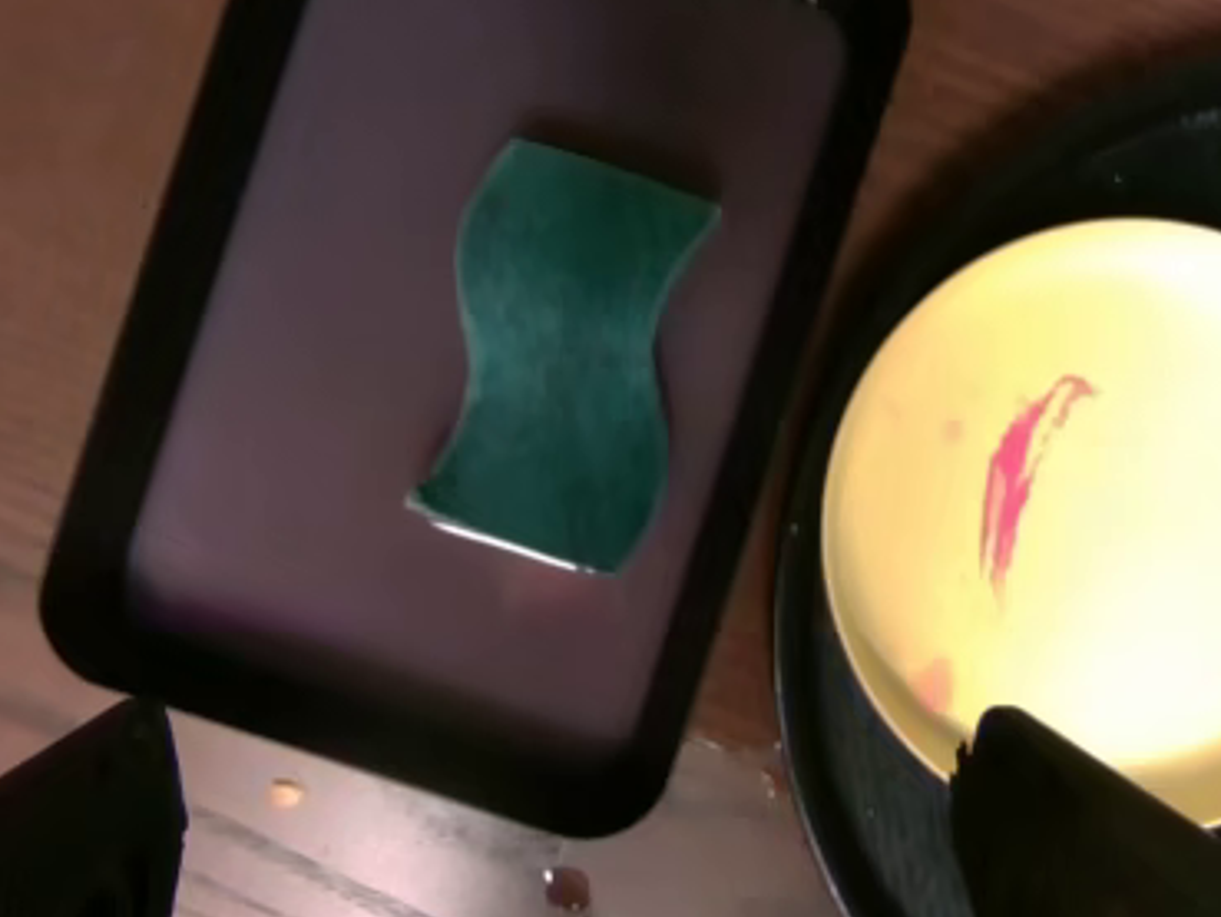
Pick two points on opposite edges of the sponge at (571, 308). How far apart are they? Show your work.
True size ≈ 11.4 cm
Edges: (523, 551), (600, 164)
Size in pixels = √((600 - 523)² + (551 - 164)²) = 395 px
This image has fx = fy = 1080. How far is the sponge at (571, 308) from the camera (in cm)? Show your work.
Distance = focal length · true size / size in pixels = 1080 · 11.4 / 395 = 31.2 cm
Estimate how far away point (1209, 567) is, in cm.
33.7
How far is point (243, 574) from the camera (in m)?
0.340
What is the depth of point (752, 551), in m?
0.336
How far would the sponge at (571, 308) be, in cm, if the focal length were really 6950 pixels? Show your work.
Distance = focal length · true size / size in pixels = 6950 · 11.4 / 395 = 200.6 cm
